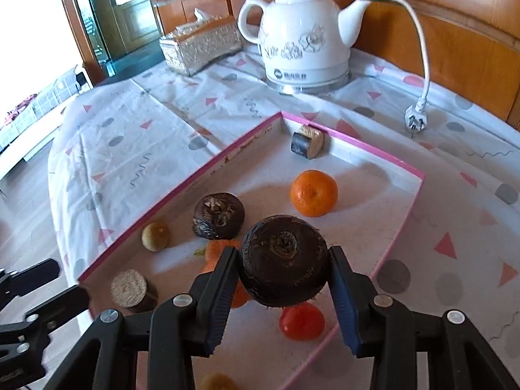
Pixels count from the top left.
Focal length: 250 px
In which direction, rightward or leftward from the camera, would a sideways sweep of the small tan fruit @ (156, 236) bring it into contact with the red tomato @ (301, 322)?
rightward
After the dark brown round fruit @ (284, 265) and the small tan fruit @ (156, 236) trade places, the dark brown round fruit @ (284, 265) ends up on which side of where it started in the image, right or left?
left
If the dark wrinkled fruit @ (218, 215) were pushed straight away from the red tomato @ (301, 322), which way would it move from the camera's view, right or left?
left
If the camera may only move in a straight line, which of the white electric kettle or the small tan fruit @ (156, 236) is the shorter trip to bump?
the small tan fruit
If the arm adds an item to the left end of the row formed by the dark wrinkled fruit @ (218, 215) and the white electric kettle, which one does it go next to, the dark wrinkled fruit @ (218, 215) or the white electric kettle?
the dark wrinkled fruit
If the items were numbered upward starting from the bottom of the picture, which of the white electric kettle or the small tan fruit @ (156, 236) gets the larger number?
the white electric kettle
